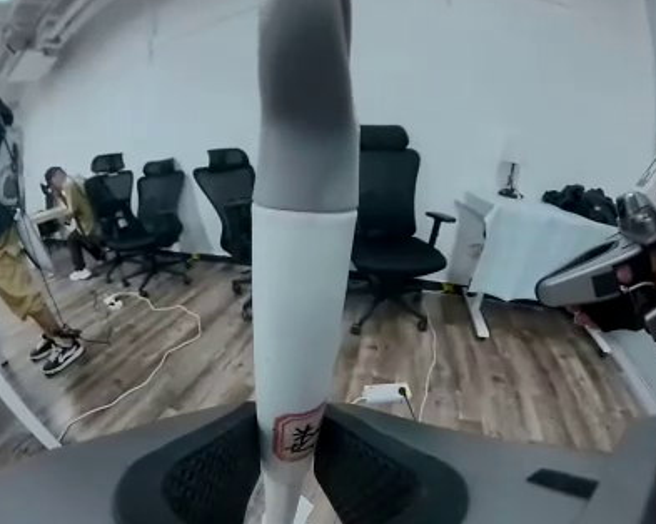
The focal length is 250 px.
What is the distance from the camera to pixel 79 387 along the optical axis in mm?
806

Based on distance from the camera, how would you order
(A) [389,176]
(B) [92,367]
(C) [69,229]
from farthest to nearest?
(C) [69,229] > (A) [389,176] > (B) [92,367]

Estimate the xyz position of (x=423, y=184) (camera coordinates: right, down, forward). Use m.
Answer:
(0.661, -0.534, 1.707)

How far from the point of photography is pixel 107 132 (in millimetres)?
2053

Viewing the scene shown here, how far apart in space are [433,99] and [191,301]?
2.17 m

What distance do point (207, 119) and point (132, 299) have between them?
164.5 cm

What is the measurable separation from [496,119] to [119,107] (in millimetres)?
3389

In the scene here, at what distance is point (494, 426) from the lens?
0.86 m

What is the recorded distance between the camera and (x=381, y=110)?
1585mm

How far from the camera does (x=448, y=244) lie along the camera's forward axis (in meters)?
1.82

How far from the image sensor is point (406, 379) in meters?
1.11

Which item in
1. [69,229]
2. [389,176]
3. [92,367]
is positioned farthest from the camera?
[69,229]

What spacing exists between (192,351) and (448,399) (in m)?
1.29

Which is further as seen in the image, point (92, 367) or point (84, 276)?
point (84, 276)

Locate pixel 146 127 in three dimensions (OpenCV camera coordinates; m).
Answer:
(-1.744, -1.395, 1.961)

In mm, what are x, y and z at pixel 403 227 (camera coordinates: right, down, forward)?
(491, -224, 1650)

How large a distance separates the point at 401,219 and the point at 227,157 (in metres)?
1.25

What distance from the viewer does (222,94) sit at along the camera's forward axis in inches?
68.66

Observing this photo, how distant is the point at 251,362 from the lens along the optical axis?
1.15 metres

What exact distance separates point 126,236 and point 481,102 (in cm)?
288.1

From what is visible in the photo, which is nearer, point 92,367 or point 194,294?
point 92,367

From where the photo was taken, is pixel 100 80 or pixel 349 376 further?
pixel 100 80

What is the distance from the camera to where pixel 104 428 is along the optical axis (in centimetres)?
66.7
